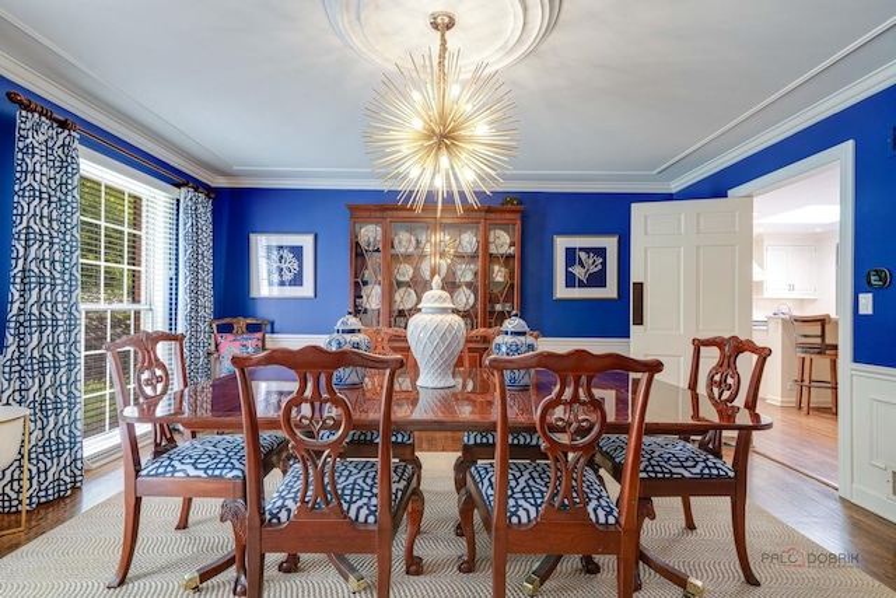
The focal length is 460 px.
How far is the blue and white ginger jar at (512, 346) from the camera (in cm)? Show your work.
Edges: (503, 323), (530, 384)
Physical size ~ 29.5 cm
Apparent size = sqrt((530 - 503)**2 + (384 - 323)**2) = 67 px
Distance from the camera = focal length * physical size / apparent size = 460 * 29.5 / 67 = 202.5 cm
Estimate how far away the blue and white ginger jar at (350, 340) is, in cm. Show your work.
Edges: (341, 317), (358, 385)
Physical size ~ 31.4 cm
Apparent size = sqrt((358 - 341)**2 + (385 - 317)**2) = 70 px
Distance from the camera = focal length * physical size / apparent size = 460 * 31.4 / 70 = 206.3 cm
